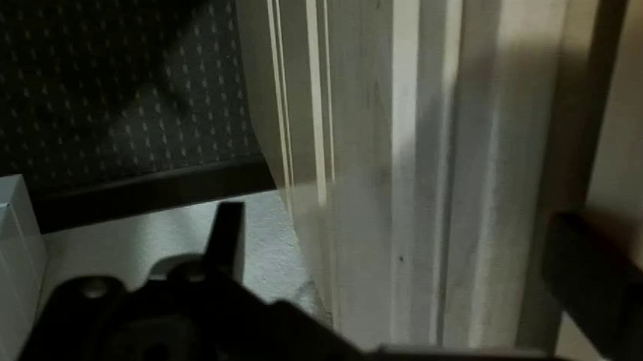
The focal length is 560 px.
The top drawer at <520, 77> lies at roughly 151 millimeters from the camera.
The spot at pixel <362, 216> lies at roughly 322 millimeters from the camera.
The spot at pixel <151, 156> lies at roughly 915 millimeters from the camera.
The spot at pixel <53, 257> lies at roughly 766 millimeters from the camera.
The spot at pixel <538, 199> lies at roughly 172 millimeters from the camera.
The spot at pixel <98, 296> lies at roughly 103 millimeters from the camera.
